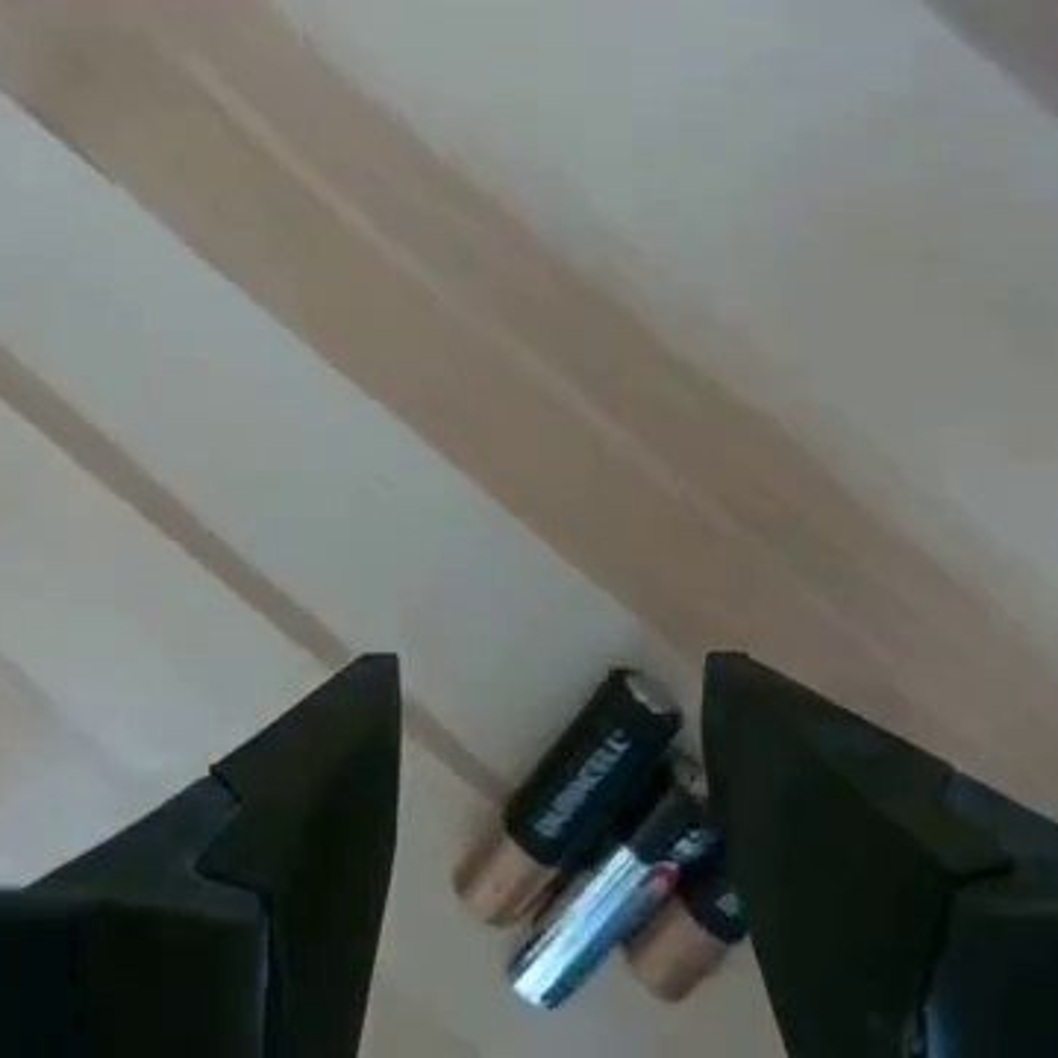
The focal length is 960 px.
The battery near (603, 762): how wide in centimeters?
1.6 centimetres
